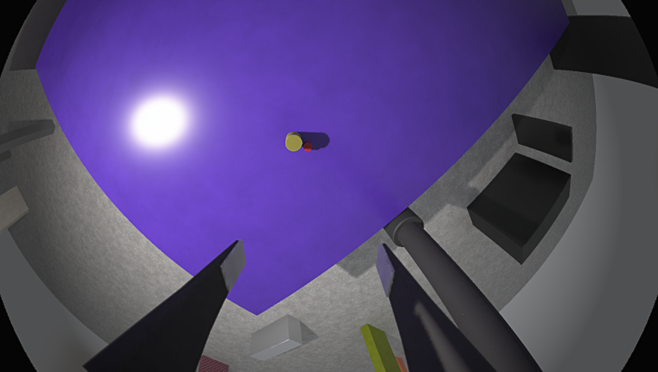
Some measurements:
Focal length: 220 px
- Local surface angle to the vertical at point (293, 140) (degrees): 89
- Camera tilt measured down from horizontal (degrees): 66
